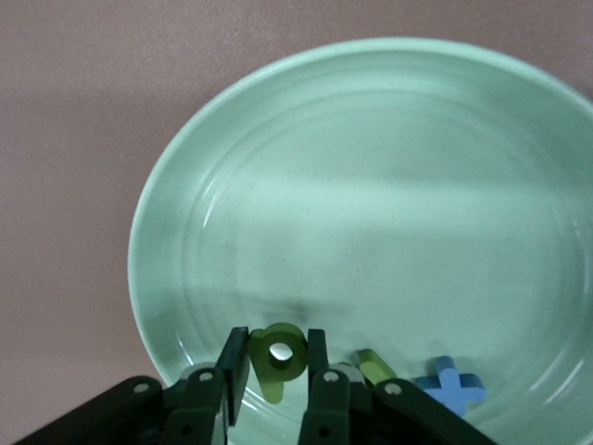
**Question:** distance from the surface at [484, 363] to the green plate near [371, 185]?
**Answer:** Roughly 9.9 centimeters in a straight line.

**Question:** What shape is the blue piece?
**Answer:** a plus or cross

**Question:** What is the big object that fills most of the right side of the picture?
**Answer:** a pale green plate

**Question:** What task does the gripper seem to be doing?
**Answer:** picking up or placing small pieces

